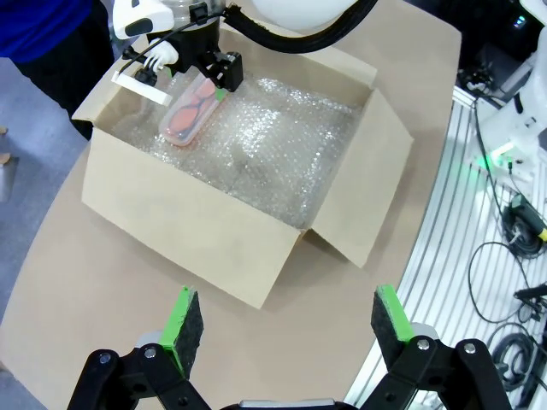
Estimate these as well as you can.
Note to self: check how much farther the spot at pixel (x=35, y=161) is from the camera than the spot at pixel (x=169, y=230). Answer in inches. Number only. 41.1
Note to self: check how much farther the spot at pixel (x=326, y=108) is from the camera than the spot at pixel (x=491, y=393). Answer in inches. Number only. 17.5
Note to self: check how much farther the spot at pixel (x=409, y=261) is from the camera than the spot at pixel (x=368, y=245). Answer in inches. Number only. 7.4
the depth at the spot at pixel (x=500, y=277)? Answer in inches. Number only. 23.7
